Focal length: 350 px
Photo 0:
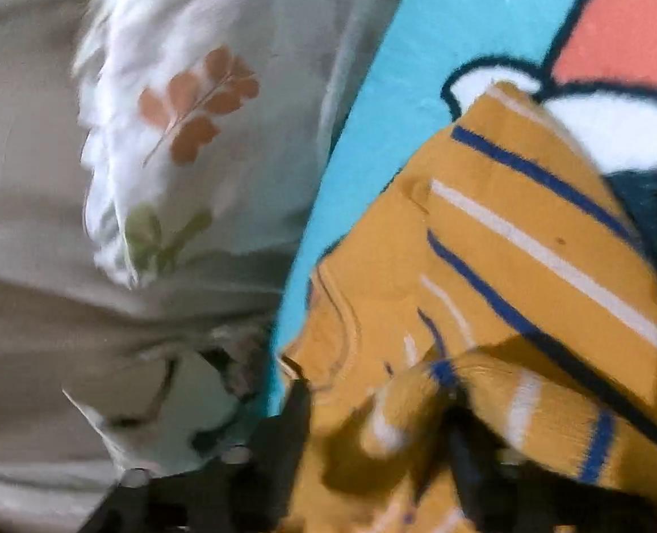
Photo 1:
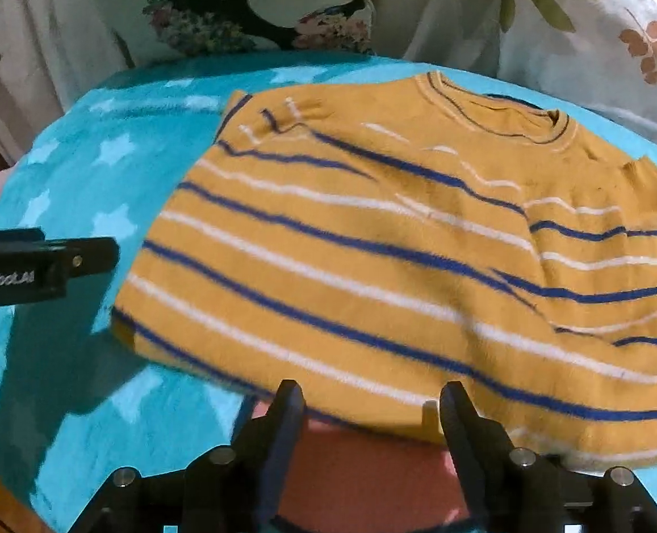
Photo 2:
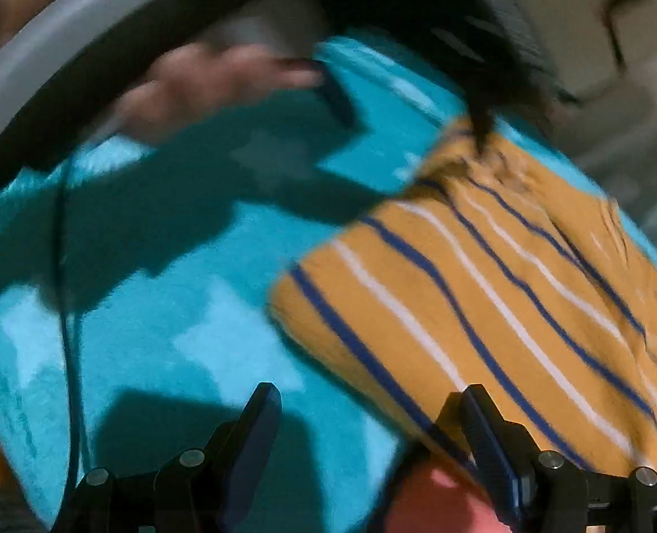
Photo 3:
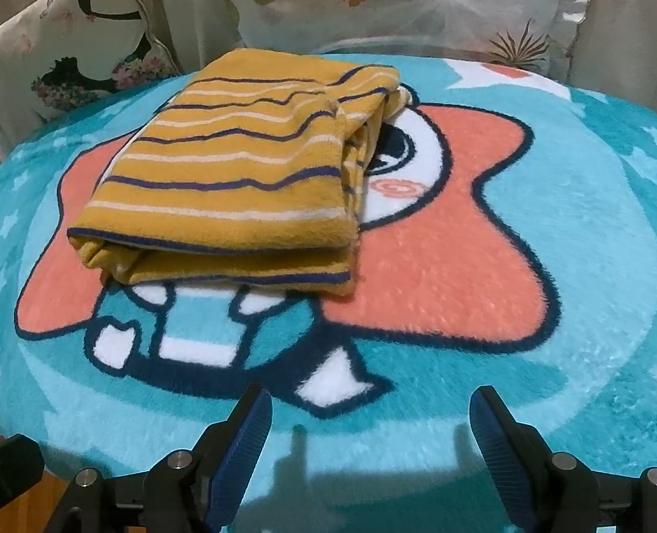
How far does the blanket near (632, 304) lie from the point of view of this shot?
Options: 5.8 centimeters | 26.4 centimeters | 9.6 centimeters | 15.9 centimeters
15.9 centimeters
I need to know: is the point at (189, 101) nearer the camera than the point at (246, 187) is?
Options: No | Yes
No
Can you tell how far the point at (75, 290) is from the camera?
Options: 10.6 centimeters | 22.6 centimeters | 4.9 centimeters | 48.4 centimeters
22.6 centimeters
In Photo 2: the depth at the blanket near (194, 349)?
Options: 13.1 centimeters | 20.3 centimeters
13.1 centimeters
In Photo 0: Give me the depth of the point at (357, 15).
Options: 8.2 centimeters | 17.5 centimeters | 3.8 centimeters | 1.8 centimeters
17.5 centimeters
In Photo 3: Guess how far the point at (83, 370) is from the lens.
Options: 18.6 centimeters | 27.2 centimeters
18.6 centimeters
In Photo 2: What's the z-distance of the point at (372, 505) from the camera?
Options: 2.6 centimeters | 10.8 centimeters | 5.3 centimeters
10.8 centimeters
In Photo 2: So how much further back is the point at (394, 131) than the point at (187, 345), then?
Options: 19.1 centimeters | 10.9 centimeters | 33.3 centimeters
10.9 centimeters
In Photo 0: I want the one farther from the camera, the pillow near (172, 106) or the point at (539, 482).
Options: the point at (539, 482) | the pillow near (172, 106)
the pillow near (172, 106)
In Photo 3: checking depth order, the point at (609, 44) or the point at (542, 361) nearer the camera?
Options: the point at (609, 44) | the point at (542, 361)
the point at (542, 361)
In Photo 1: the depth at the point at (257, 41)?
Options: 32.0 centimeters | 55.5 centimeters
32.0 centimeters
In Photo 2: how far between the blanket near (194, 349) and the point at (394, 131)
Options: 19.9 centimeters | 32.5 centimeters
19.9 centimeters
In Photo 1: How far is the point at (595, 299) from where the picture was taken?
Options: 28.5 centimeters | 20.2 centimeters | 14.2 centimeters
14.2 centimeters
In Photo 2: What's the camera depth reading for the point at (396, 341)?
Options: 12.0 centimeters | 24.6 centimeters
12.0 centimeters
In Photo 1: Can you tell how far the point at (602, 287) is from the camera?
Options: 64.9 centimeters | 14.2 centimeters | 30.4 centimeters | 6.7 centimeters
14.2 centimeters
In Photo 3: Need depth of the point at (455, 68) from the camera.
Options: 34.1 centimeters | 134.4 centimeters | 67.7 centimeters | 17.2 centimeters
34.1 centimeters
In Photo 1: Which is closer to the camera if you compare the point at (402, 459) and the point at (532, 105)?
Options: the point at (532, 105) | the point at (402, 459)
the point at (402, 459)
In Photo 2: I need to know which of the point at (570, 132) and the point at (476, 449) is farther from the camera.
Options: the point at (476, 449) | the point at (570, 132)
the point at (570, 132)
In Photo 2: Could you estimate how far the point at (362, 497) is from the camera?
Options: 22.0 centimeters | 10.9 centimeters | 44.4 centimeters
10.9 centimeters
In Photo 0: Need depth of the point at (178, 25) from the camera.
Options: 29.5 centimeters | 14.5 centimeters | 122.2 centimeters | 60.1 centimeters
14.5 centimeters
